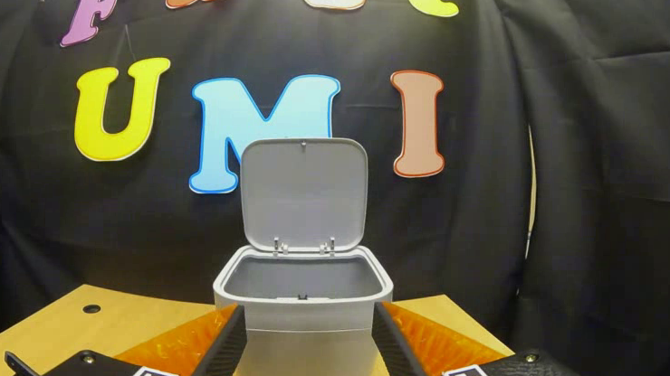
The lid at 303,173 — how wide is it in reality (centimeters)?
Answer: 19.1
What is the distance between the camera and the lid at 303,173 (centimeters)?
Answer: 42.4
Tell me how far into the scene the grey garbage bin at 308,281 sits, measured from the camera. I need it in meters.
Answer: 0.452
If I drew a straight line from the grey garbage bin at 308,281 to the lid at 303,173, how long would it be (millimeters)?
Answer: 204
